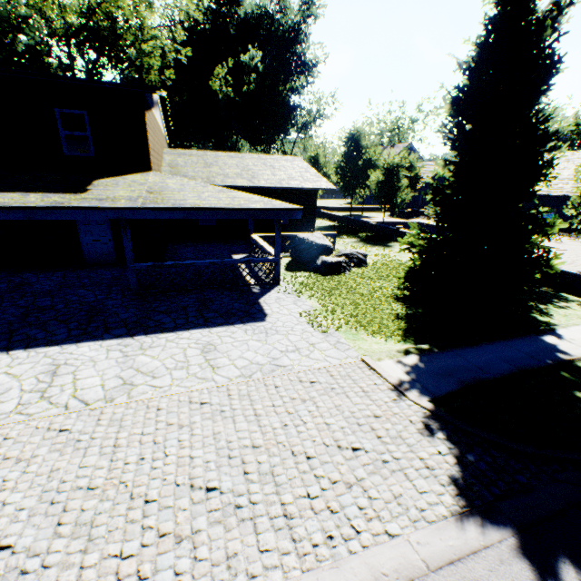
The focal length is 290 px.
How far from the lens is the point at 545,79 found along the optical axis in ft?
27.6

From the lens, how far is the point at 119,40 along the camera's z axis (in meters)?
28.6

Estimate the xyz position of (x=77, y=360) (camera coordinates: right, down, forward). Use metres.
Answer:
(-4.62, 1.53, 6.30)

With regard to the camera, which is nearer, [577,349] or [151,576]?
[151,576]

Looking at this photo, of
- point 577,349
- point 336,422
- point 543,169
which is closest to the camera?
point 336,422

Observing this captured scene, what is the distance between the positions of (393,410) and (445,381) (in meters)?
1.55

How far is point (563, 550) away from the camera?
3.27m

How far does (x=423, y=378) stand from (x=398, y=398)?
92 centimetres

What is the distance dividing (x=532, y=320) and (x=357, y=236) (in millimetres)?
14357

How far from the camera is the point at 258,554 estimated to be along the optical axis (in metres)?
3.12

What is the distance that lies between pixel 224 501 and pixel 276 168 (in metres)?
20.8

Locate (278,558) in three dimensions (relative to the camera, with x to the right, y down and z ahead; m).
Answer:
(-0.13, 2.86, 3.10)

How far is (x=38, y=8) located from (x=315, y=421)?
38.7 metres

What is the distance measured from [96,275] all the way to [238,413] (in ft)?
32.8

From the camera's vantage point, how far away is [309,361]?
657cm

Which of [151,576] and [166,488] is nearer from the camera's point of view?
[151,576]

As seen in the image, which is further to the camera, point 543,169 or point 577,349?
point 543,169

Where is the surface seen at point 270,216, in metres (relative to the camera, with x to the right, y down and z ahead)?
(-0.69, -2.50, 9.80)

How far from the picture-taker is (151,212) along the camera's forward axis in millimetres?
8625

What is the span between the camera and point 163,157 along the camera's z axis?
64.1 ft

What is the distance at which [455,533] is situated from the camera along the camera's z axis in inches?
133

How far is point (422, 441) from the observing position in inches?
179

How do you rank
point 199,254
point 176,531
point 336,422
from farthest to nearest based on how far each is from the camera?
1. point 199,254
2. point 336,422
3. point 176,531
